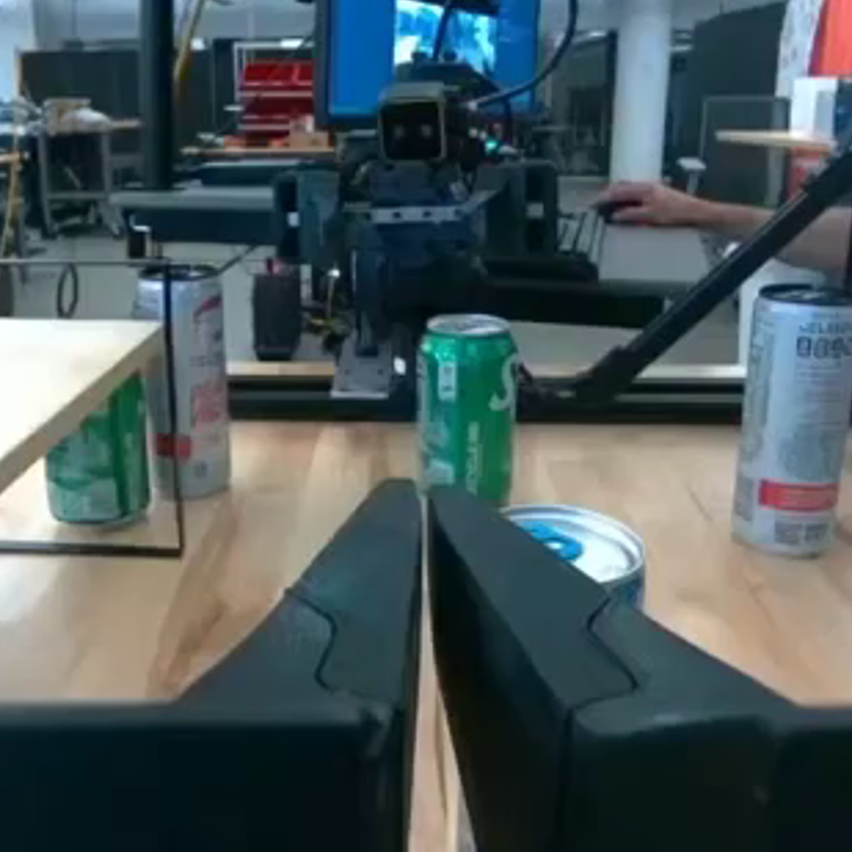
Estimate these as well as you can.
Does the green can at (x=464, y=351) fail to be farther from the camera than the blue can at (x=583, y=533)?
no
Would it be false to say the silver can at (x=803, y=357) is to the left of the green can at (x=464, y=351) from the camera's view?
yes
To check whether a tray fits between them, you run a ruler from the silver can at (x=803, y=357) toward the green can at (x=464, y=351). Which way in the picture does it point, left or right?
left
Assuming the blue can at (x=583, y=533) and the silver can at (x=803, y=357) were identical in real size, which would cover more pixels, the silver can at (x=803, y=357) or the blue can at (x=583, y=533)?
the blue can
With y measured upward from the image's bottom edge, is the y of the silver can at (x=803, y=357) less than the y of the blue can at (x=583, y=533)?
no
